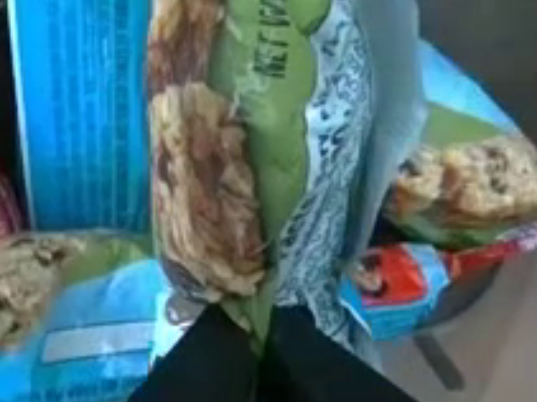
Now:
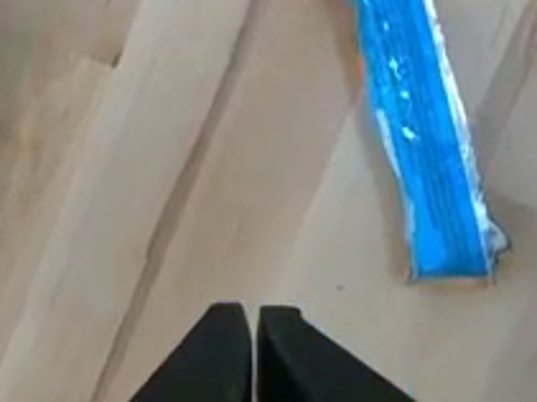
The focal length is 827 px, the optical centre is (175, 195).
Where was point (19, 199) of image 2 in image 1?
out of view
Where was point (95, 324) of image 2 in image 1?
out of view
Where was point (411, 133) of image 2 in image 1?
out of view
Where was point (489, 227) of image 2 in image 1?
out of view
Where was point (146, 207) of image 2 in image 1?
out of view
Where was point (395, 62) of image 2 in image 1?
out of view
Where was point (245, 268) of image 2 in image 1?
out of view
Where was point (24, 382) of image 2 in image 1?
out of view
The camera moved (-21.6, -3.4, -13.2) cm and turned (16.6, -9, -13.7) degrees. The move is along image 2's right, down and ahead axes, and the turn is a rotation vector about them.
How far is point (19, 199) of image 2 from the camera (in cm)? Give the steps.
Match in image 1: out of view, so can't triangulate
Estimated depth ≈ 31.7 cm
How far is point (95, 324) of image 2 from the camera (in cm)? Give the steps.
Match in image 1: out of view, so can't triangulate
Estimated depth ≈ 32.1 cm
